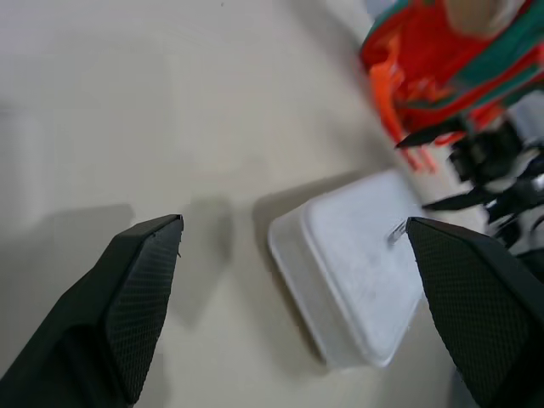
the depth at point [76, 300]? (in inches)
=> 2.4 inches
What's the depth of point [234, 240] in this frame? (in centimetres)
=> 15.8 centimetres
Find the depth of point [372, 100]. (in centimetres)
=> 39.5 centimetres
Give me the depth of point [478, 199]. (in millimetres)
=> 338 millimetres
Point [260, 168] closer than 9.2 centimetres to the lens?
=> no
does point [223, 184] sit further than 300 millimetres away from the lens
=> no
